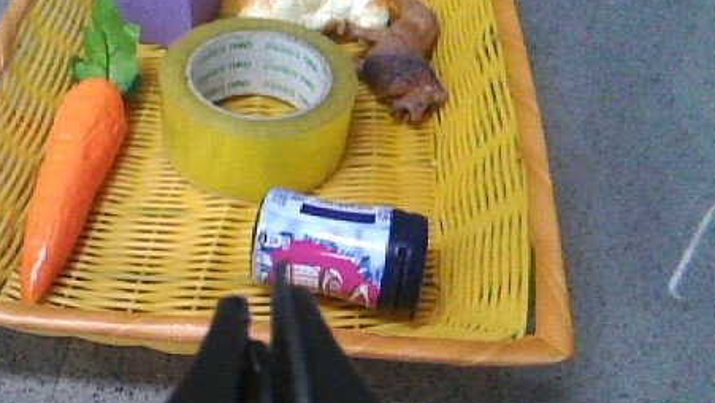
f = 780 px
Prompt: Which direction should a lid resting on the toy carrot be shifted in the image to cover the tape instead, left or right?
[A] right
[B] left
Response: A

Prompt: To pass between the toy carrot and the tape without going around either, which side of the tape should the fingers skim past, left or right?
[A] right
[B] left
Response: B

